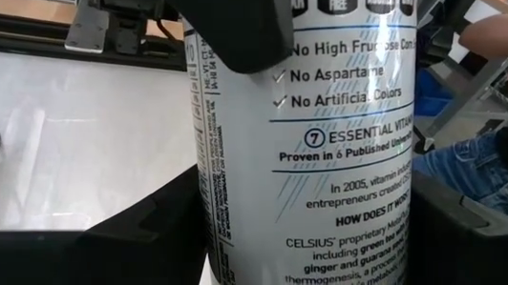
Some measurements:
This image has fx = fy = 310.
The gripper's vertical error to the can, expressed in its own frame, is 1.4 inches up.
